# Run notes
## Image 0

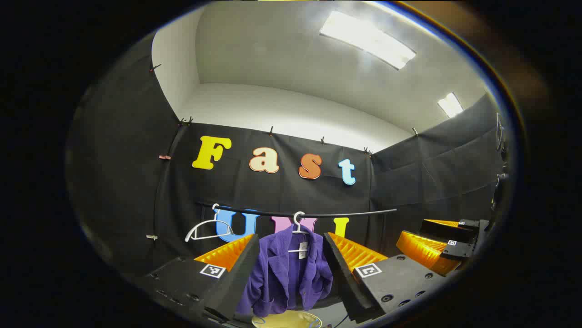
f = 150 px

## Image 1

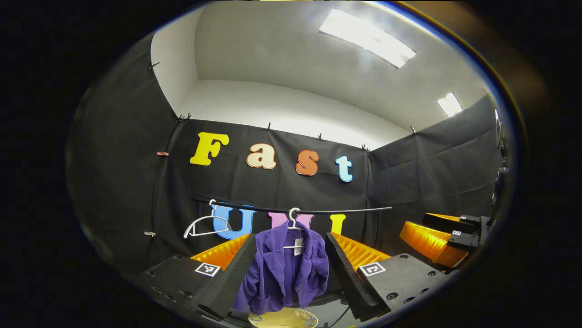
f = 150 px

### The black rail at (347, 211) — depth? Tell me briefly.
50 centimetres or so.

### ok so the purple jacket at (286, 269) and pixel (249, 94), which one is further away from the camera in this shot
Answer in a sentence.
Pixel (249, 94) sits farther back.

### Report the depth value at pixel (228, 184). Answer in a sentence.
I'd say 95 centimetres.

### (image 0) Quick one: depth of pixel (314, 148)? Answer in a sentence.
It's roughly 127 centimetres from the lens.

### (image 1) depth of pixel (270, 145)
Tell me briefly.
Roughly 117 centimetres from the viewpoint.

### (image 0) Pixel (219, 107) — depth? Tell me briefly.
176 centimetres or so.

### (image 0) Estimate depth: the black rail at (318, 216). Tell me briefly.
51 centimetres from the camera.

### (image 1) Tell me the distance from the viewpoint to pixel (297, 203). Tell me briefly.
102 centimetres or so.

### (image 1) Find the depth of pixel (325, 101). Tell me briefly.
Depth: 220 centimetres.

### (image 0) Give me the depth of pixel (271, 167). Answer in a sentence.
Pixel (271, 167) sits about 109 centimetres away.

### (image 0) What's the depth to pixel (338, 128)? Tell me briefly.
Close to 203 centimetres.

